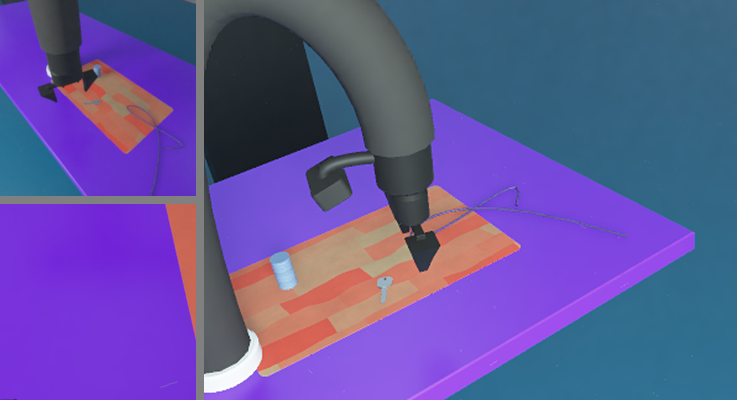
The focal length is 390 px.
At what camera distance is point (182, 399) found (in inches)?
9.05

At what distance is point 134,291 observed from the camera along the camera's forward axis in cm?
21.0

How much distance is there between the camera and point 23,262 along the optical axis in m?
0.206

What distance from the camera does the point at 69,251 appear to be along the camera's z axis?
0.670 feet

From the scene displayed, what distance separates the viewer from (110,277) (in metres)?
0.208
